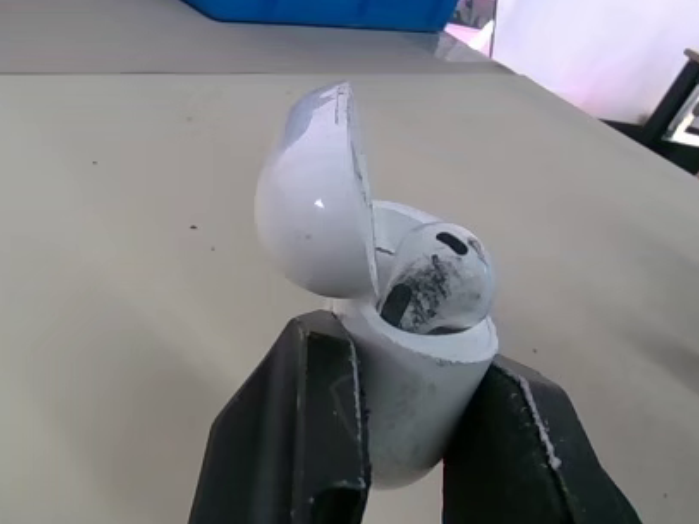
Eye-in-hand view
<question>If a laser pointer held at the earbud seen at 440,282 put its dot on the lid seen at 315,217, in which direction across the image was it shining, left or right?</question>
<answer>left</answer>
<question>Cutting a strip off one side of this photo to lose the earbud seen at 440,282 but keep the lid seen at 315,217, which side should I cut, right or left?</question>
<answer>right</answer>
